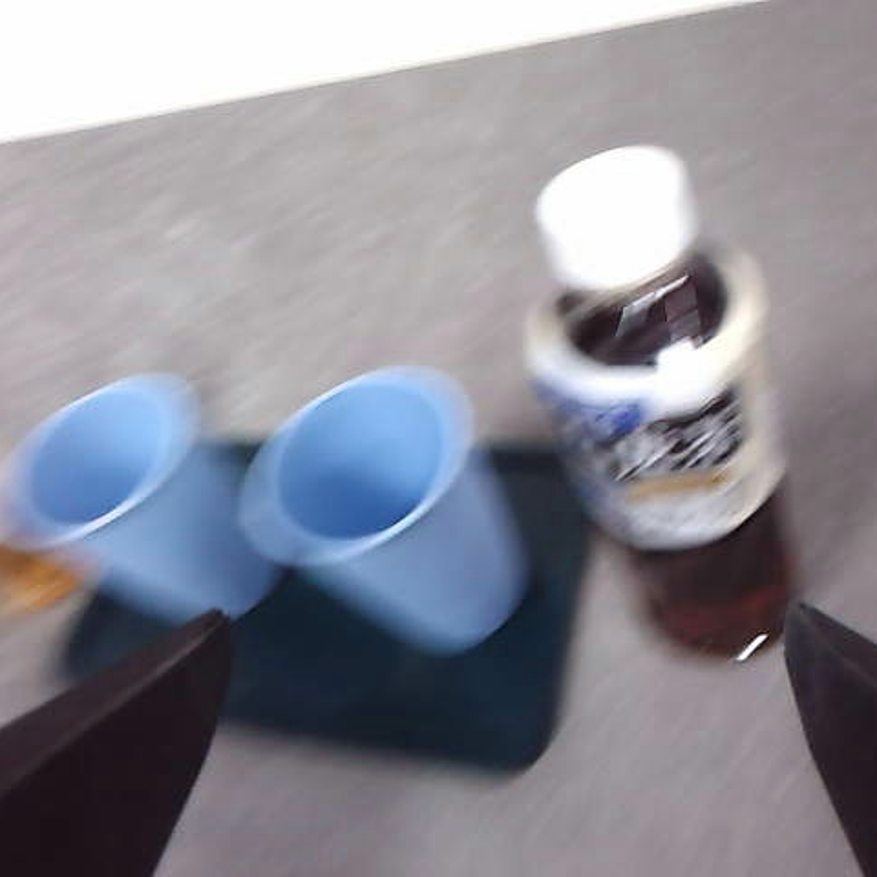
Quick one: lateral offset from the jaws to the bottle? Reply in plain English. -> I need to move sideways to line up with the bottle, and the move is 3.3 cm to the right.
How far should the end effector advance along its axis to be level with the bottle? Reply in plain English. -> In the gripper's forward direction, the gap from the tips to the bottle measures 9.2 cm.
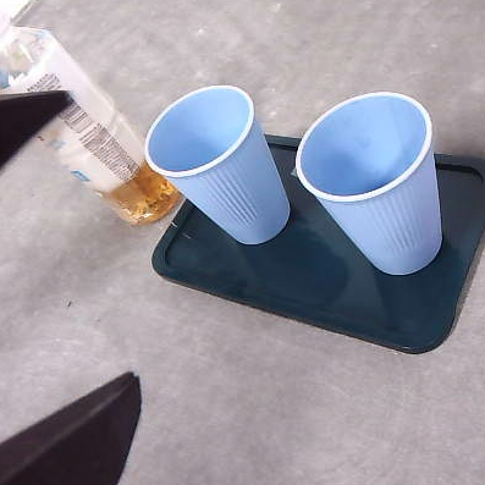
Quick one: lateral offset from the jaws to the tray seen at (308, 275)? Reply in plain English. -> I need to move sideways to line up with the tray, and the move is 1.3 cm to the left.
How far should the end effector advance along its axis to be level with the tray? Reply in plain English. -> In the gripper's forward direction, the gap from the tips to the tray measures 28.6 cm.
